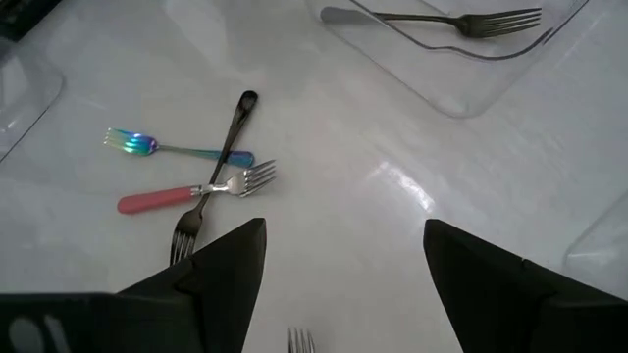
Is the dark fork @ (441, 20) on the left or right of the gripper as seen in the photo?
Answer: right
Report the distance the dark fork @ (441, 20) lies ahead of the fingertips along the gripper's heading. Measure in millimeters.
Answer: 261 millimeters
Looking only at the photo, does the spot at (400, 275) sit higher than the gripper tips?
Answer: no
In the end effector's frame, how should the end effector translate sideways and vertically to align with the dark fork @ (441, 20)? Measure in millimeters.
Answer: right 113 millimeters, up 94 millimeters
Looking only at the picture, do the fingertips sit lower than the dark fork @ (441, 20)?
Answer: yes
